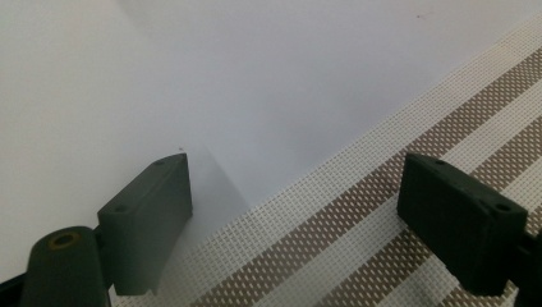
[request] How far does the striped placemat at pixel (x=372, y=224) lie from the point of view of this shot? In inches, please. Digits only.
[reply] 3.9
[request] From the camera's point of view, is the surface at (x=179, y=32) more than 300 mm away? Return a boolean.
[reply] false
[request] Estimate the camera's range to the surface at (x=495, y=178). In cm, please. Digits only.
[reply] 10.7
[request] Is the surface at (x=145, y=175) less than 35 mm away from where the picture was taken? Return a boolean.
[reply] false
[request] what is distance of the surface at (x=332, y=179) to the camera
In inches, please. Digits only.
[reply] 4.2
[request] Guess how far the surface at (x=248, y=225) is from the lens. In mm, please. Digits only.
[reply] 100
